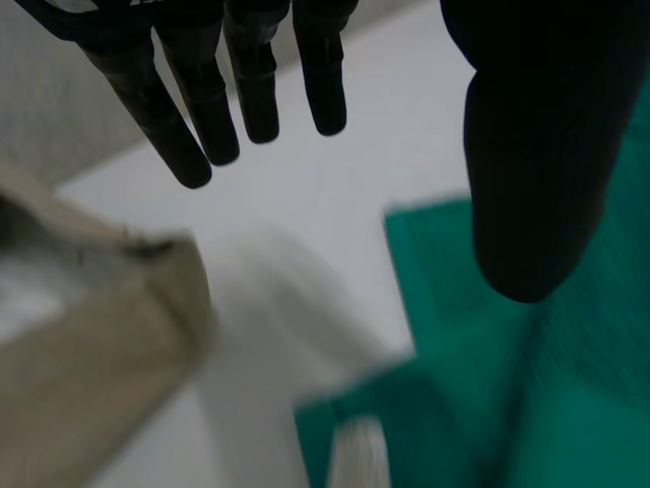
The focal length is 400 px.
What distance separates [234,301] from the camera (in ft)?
0.791

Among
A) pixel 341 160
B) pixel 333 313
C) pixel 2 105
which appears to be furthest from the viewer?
pixel 2 105

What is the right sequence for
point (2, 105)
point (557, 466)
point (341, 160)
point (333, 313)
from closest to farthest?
point (557, 466) → point (333, 313) → point (341, 160) → point (2, 105)

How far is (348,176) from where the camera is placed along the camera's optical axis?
1.013ft

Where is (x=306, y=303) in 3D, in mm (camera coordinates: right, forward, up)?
(-12, 235, -33)

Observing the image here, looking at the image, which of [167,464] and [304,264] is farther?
[304,264]

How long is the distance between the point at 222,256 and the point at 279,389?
0.341 feet

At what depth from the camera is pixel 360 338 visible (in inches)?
8.56

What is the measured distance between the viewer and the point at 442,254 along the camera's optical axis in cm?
24.7

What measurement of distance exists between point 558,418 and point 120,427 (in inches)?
8.10

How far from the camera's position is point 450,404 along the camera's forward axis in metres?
0.187

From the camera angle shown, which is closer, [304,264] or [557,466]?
[557,466]

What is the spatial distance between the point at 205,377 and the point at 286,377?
0.144ft

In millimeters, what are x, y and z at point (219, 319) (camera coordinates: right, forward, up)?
(-62, 235, -43)

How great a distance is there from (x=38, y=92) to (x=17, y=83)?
0.020 m

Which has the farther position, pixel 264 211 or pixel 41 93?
pixel 41 93

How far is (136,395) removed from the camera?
0.200 metres

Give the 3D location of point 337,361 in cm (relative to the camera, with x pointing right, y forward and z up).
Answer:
(0.6, 21.0, -6.0)

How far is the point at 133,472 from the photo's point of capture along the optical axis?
18.3 centimetres

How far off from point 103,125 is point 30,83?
8.9 cm

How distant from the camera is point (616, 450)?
0.552ft

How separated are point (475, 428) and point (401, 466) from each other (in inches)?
1.49

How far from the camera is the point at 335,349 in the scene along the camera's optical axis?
21.5cm
